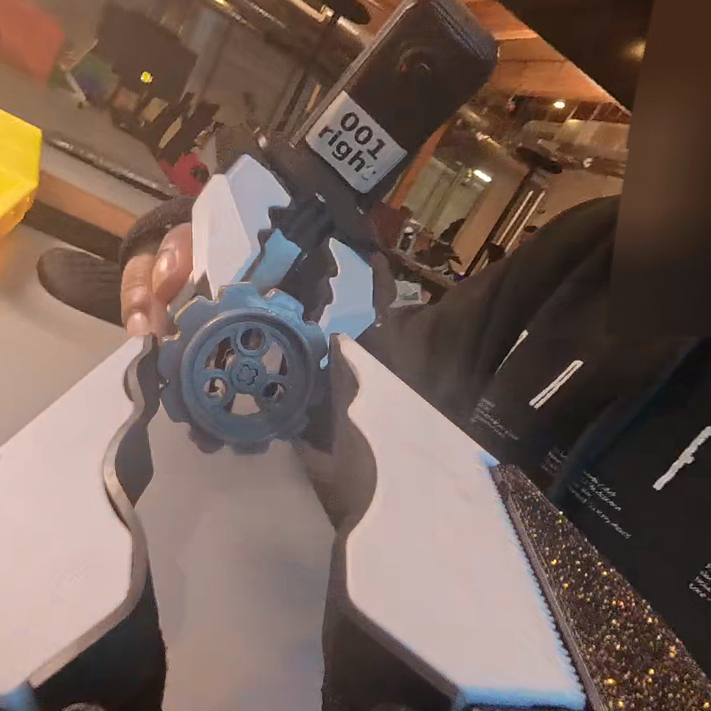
How much further from the lens than the surface at [406, 656] is the surface at [690, 408]?
A. 339 mm B. 221 mm
Answer: B
How much further from the lens than the surface at [480, 614] is the surface at [135, 178]?
A. 785 mm B. 396 mm C. 200 mm
Answer: A
How much further from the lens than the surface at [380, 488] is the surface at [544, 480]?
A. 222 mm B. 316 mm
Answer: A
